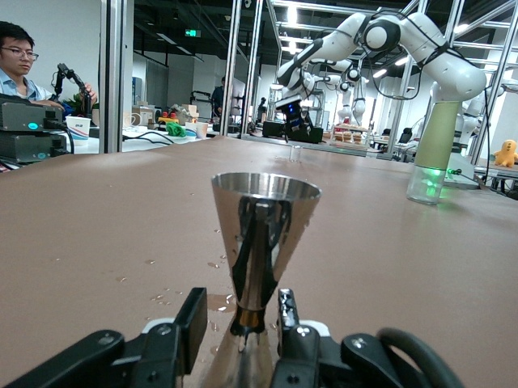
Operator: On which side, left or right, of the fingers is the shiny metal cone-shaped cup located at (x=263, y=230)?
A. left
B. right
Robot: B
